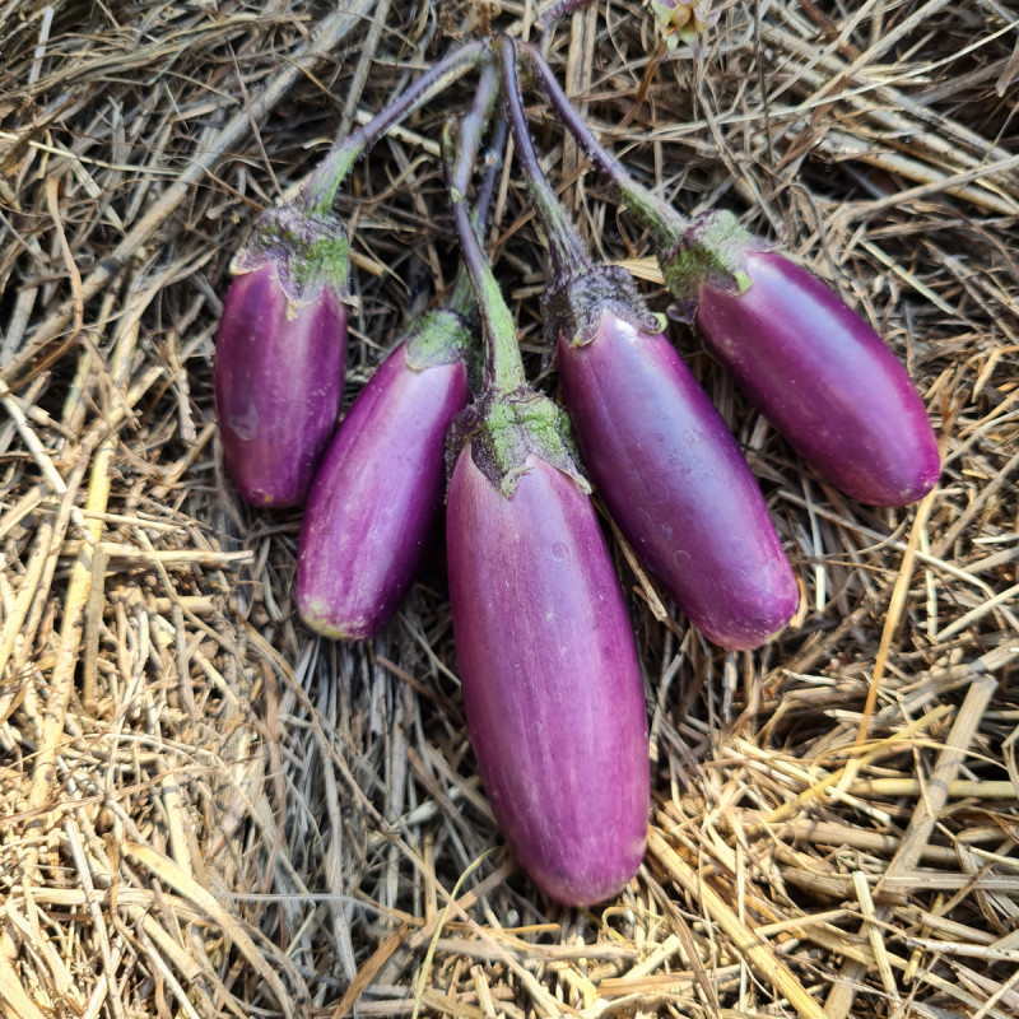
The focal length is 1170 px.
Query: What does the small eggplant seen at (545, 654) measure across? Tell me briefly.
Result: 4 centimetres
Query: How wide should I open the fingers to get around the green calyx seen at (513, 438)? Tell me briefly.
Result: Close to 3 centimetres.
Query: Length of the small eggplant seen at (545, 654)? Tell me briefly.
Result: I'd say 12 centimetres.
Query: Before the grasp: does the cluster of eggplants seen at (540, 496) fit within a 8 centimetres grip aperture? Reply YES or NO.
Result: NO
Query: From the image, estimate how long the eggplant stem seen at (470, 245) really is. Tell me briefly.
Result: Somewhere around 8 centimetres.
